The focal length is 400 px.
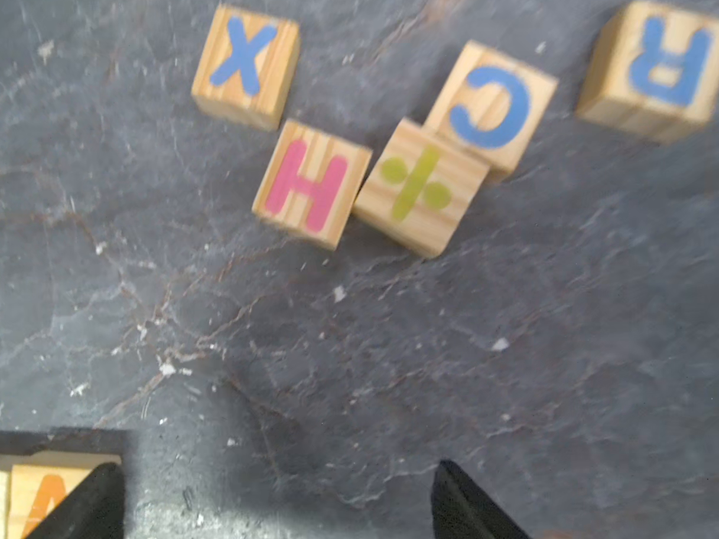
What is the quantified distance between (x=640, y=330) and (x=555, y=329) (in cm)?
2.5

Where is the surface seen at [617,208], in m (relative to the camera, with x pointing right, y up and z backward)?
(0.081, 0.019, -0.149)

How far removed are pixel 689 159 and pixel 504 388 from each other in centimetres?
9.2

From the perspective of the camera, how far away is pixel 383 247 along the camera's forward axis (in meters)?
0.140

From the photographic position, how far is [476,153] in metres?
0.132

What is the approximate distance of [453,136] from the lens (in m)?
0.132

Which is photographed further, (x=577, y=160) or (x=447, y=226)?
(x=577, y=160)

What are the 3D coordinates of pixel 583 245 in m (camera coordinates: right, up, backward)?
(0.070, 0.007, -0.147)

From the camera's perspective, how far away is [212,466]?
0.127m

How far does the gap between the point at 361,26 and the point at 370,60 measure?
1.3 centimetres

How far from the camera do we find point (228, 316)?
5.22 inches

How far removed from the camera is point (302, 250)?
0.452 ft

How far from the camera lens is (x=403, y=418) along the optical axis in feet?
0.443

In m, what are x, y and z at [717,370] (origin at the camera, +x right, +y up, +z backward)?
(0.106, -0.029, -0.146)

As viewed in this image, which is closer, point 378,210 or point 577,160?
point 378,210

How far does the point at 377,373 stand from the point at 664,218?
0.103 m

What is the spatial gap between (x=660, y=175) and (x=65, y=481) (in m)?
0.212

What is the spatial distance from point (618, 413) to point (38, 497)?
0.601 ft

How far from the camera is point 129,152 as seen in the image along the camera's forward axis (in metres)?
0.135

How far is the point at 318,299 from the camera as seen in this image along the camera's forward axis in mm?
136
